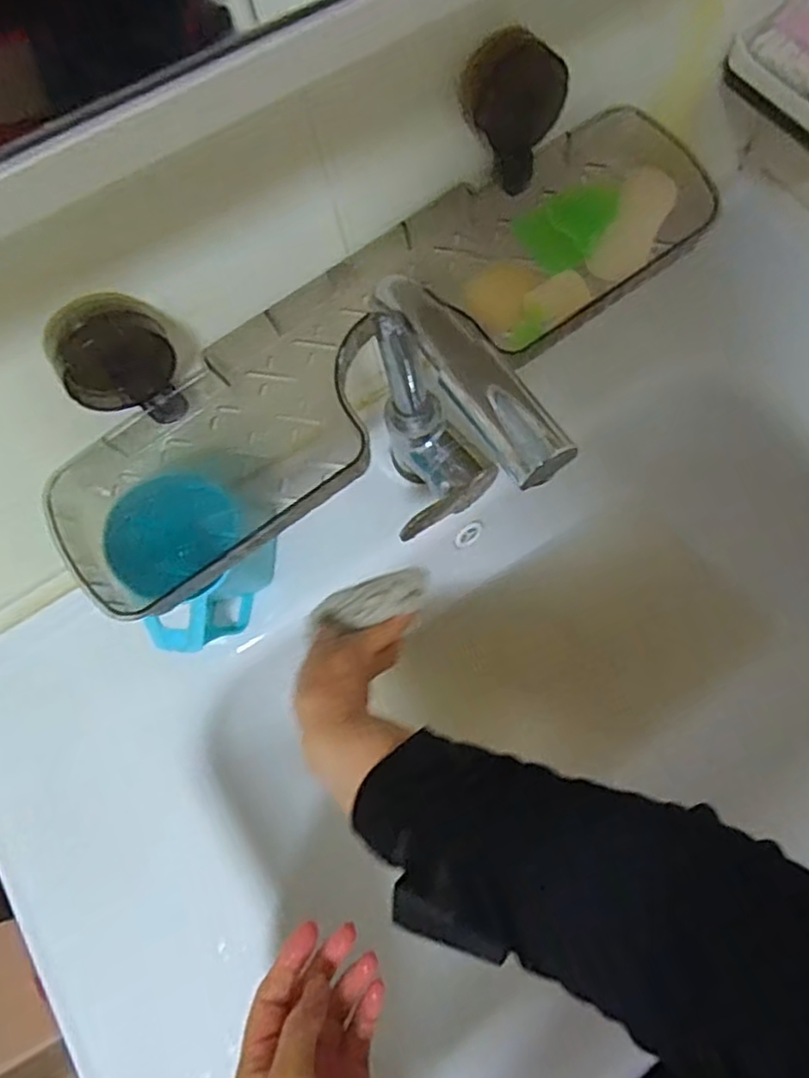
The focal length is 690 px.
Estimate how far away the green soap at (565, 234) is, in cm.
43.9
